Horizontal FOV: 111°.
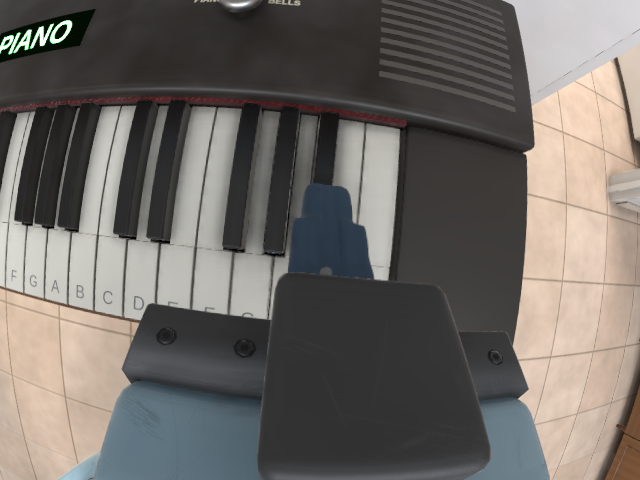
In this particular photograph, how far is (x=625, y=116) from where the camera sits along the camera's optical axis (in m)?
1.104

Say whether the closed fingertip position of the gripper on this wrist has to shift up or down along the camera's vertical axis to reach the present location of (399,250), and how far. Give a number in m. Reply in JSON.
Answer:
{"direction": "down", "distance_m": 0.021}

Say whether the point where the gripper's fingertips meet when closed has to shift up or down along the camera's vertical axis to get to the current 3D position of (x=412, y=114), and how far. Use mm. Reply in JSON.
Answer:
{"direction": "up", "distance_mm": 61}

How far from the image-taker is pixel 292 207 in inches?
7.57

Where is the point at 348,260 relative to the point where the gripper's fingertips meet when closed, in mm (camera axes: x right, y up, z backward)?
(8, -21, 49)

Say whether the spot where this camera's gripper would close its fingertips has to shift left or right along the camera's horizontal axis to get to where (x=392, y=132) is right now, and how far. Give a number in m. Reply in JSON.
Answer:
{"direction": "right", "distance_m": 0.044}

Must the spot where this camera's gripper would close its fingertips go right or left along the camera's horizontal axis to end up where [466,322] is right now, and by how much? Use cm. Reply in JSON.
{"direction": "right", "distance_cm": 9.2}

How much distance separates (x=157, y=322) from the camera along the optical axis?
0.067 meters

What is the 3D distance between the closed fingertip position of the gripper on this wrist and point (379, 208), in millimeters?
52

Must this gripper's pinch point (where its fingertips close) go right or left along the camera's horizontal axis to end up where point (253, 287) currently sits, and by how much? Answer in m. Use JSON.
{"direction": "left", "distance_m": 0.040}

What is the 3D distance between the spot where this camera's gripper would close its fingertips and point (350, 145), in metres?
0.061

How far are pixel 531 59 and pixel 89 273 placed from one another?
63.1 centimetres

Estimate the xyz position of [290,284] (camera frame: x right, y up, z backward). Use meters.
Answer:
(-0.005, -0.007, -0.054)

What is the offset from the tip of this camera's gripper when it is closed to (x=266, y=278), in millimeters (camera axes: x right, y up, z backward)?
(-33, -37, -32)

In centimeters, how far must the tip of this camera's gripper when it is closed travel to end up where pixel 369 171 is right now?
5.6

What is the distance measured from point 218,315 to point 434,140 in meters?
0.176

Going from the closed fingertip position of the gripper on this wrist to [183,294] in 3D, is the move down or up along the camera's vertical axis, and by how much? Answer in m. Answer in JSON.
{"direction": "down", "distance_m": 0.047}

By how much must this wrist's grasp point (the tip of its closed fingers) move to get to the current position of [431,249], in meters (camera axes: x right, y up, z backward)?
(0.066, -0.020, -0.036)

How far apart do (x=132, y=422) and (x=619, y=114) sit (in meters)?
1.985

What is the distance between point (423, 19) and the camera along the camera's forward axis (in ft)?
0.606
